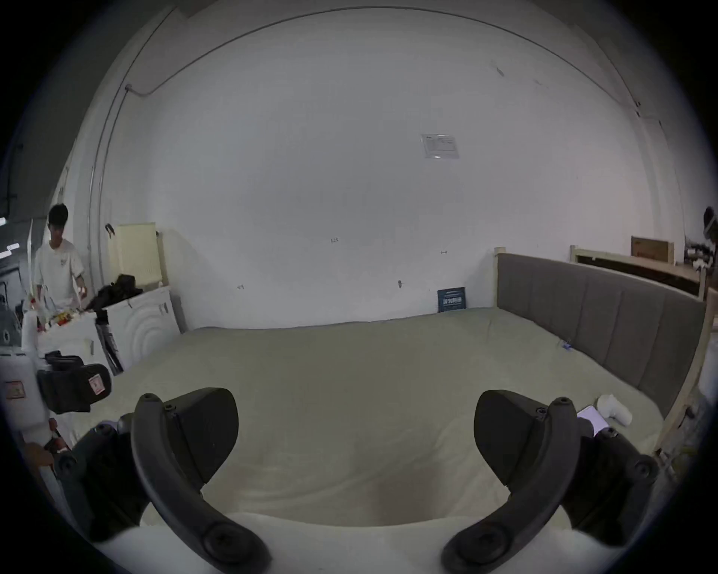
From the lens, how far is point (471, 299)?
3.869ft

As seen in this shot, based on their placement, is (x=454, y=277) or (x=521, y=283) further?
(x=454, y=277)

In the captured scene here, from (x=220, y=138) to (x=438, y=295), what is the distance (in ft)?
5.775

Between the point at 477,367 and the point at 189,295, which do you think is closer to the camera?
the point at 477,367

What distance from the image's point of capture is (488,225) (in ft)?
3.585

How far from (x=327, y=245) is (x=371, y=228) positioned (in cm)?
25.7

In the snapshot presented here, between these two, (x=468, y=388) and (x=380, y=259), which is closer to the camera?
(x=468, y=388)

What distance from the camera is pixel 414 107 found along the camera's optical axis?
37.93 inches

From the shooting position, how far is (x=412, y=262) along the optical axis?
3.788 ft

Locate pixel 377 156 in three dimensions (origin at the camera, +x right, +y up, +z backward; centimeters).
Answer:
(10.1, 73.1, -104.3)

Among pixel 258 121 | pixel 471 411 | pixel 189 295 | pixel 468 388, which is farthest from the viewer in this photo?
pixel 189 295

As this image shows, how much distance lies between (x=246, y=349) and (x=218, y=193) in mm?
994

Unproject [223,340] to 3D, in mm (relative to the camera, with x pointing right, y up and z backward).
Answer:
(-739, -291, -988)

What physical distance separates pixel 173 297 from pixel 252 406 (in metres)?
1.384

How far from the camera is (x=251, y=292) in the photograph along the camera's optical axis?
1209mm

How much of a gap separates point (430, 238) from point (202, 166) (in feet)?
5.194

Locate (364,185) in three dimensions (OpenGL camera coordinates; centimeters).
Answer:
(2.9, 56.0, -107.8)

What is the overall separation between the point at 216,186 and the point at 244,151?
0.949ft

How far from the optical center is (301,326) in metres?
1.159

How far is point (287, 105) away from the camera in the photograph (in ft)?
3.163

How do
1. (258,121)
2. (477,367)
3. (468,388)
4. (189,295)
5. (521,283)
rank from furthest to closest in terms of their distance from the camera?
(189,295)
(258,121)
(521,283)
(477,367)
(468,388)

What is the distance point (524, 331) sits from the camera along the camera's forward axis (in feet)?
2.228

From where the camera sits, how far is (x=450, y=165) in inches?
40.76
